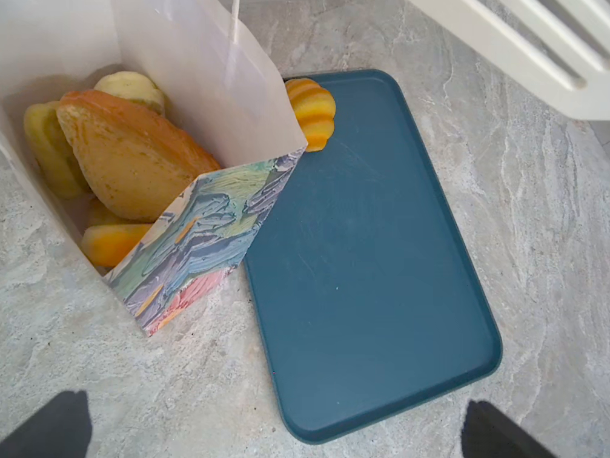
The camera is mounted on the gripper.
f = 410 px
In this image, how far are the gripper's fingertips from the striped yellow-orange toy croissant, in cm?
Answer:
Approximately 40.9cm
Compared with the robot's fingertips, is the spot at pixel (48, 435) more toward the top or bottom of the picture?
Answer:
Bottom
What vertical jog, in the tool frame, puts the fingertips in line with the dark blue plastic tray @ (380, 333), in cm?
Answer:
Down 25.3cm
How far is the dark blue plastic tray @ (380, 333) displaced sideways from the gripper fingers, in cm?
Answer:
Right 11.5cm
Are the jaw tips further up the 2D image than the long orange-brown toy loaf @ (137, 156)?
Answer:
No
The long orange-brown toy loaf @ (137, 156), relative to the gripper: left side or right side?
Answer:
Left
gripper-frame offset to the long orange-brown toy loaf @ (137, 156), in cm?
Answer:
Left 10.0cm, down 3.5cm, forward 21.5cm
